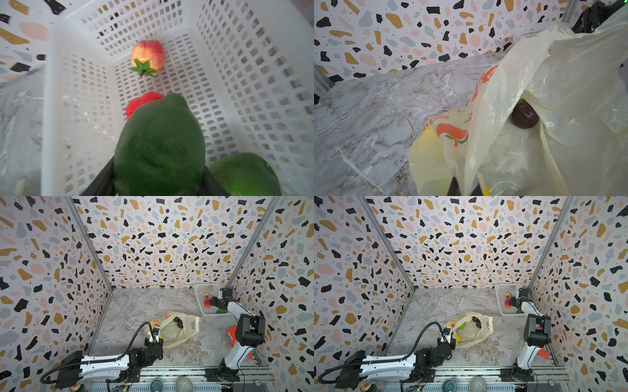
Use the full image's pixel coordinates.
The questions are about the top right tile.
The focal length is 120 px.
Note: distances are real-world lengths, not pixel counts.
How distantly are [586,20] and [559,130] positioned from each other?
293 mm

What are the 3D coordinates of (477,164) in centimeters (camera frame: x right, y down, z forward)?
(0.3, 3.8, 7.5)

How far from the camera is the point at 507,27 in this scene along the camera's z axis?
639mm

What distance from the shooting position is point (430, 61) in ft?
2.04

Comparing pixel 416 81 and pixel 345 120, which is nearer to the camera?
pixel 345 120

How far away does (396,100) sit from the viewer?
0.42 meters

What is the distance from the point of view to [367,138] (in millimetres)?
315

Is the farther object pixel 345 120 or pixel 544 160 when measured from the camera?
pixel 345 120

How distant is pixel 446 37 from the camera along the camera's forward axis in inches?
22.89

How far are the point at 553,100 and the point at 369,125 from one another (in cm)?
47.1

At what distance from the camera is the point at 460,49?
63.4 cm

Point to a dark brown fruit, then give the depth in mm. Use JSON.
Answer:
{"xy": [525, 116], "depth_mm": 286}

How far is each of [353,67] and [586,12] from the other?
855 mm

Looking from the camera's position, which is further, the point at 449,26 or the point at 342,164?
the point at 449,26

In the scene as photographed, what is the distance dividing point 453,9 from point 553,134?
0.56 metres

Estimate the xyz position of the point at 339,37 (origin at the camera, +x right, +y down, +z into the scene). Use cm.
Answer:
(-50.7, -21.9, 45.8)

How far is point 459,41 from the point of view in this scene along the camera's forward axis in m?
0.61

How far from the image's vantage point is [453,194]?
7.0 cm
